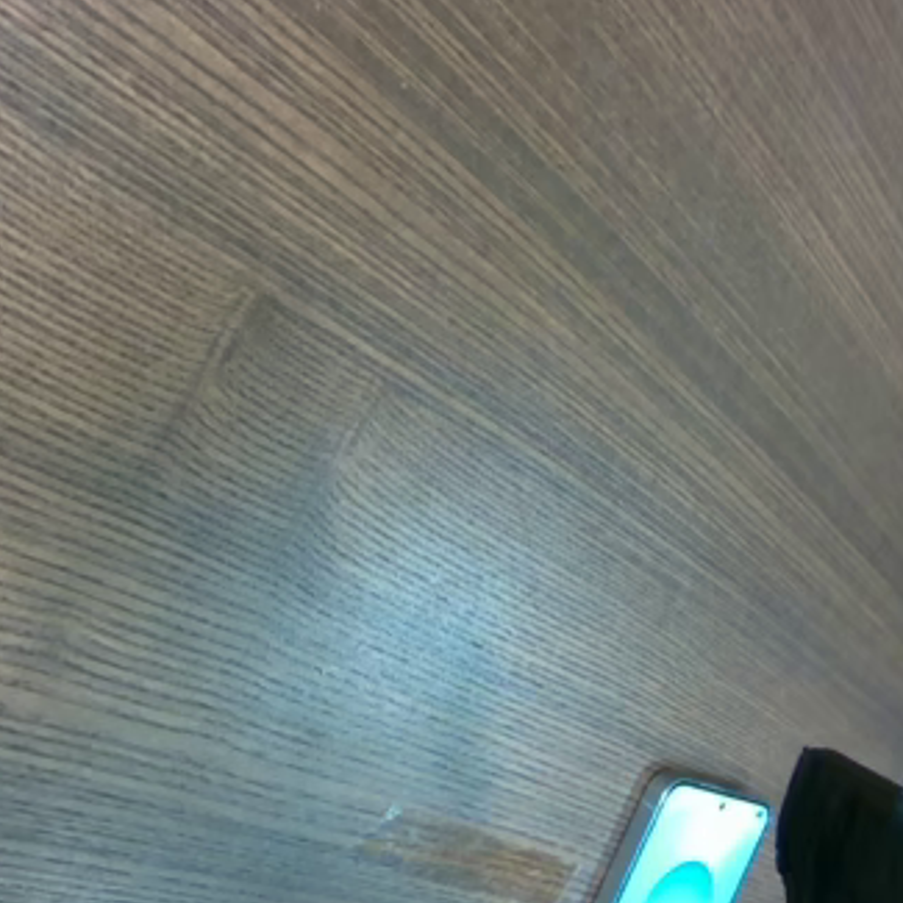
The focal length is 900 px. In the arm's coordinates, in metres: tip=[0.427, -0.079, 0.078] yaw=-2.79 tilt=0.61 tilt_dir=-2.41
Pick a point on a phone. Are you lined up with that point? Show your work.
Phone: at (687, 848)
Going straight down, the gripper lands at: (89, 551)
Error right in the picture ≈ 0.187 m
Error up in the picture ≈ -0.135 m
Picture right, in the arm's axes = (cos(yaw), sin(yaw)) = (cos(-2.79), sin(-2.79)) = (-0.939, -0.344)
Picture up, in the arm's axes = (-sin(yaw), cos(yaw)) = (0.344, -0.939)
Move = error right × picture right + error up × picture up = 0.187 × (-0.939, -0.344) + (-0.135) × (0.344, -0.939) = (-0.222, 0.062) m
Target = tip + move = (0.427, -0.079) + (-0.222, 0.062) = (0.205, -0.017) m
Distance to move = √((-0.222)² + 0.062²) = 0.230 m
Lined up (within 0.02 m)? 0.230 ≥ 0.02, so no
